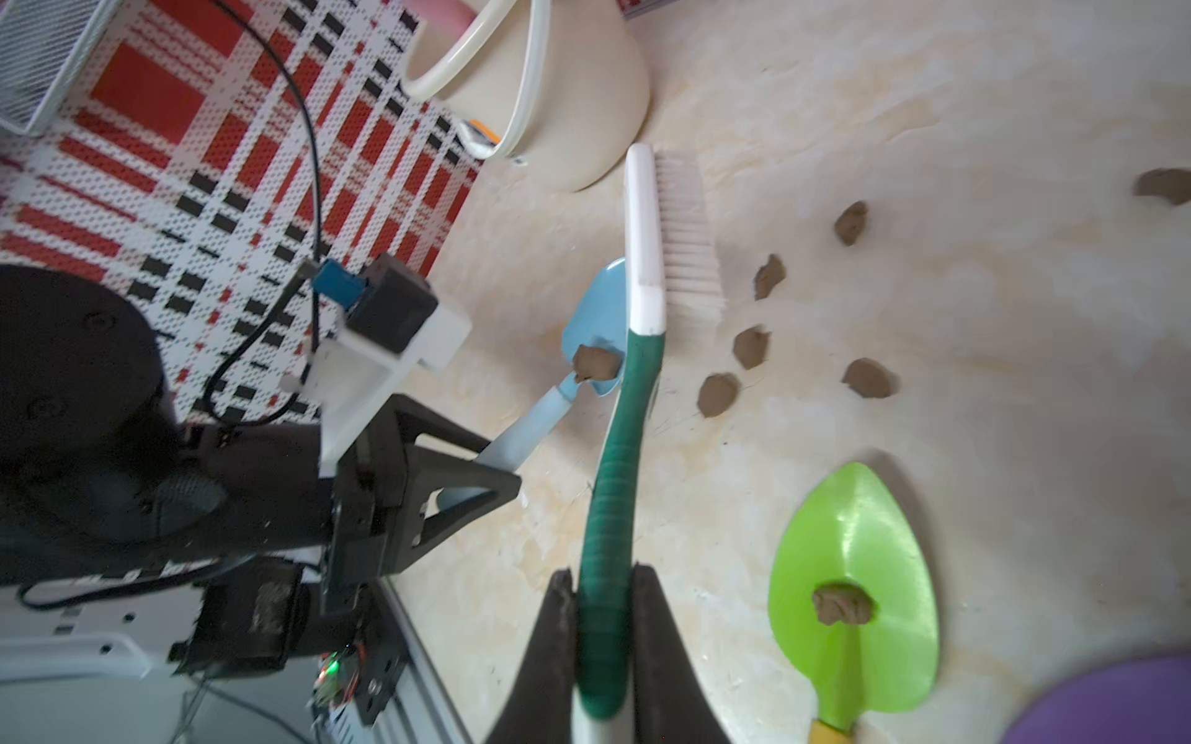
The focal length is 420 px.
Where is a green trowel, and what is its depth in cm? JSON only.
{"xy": [850, 580], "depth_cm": 21.2}
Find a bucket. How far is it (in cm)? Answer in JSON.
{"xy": [539, 81], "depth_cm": 34.6}
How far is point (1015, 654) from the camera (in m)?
0.172
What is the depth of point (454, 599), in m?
0.382
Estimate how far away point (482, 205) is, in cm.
63.1
